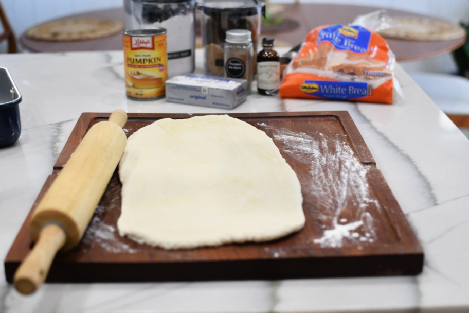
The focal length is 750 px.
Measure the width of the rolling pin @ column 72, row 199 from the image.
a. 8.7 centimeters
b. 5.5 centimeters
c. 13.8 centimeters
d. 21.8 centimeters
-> b.
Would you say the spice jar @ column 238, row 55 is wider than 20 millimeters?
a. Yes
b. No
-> a.
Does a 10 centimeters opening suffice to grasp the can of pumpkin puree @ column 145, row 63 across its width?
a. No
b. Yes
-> b.
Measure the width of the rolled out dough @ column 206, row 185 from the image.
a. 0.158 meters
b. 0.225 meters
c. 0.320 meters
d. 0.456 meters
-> b.
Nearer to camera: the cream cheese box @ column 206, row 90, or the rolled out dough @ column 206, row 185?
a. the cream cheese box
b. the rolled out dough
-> b.
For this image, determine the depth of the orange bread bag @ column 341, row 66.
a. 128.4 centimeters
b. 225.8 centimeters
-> a.
